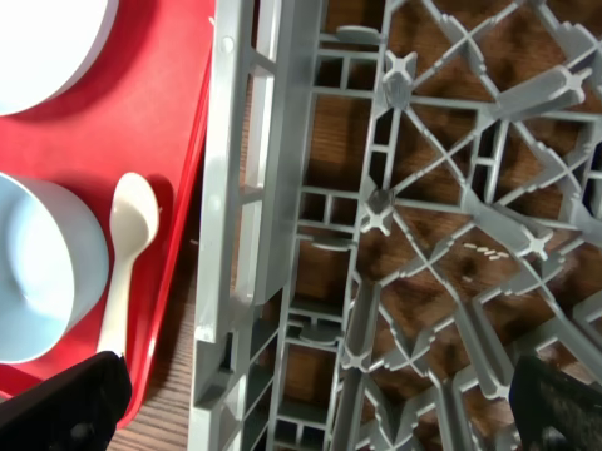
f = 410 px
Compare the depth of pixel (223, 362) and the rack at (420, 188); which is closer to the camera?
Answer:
pixel (223, 362)
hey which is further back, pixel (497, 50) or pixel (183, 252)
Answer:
pixel (183, 252)
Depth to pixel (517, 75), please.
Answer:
about 7.8 inches
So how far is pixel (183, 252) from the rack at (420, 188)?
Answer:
about 5.9 inches
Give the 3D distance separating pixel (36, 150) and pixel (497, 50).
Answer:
about 11.3 inches
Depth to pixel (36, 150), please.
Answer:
about 10.8 inches
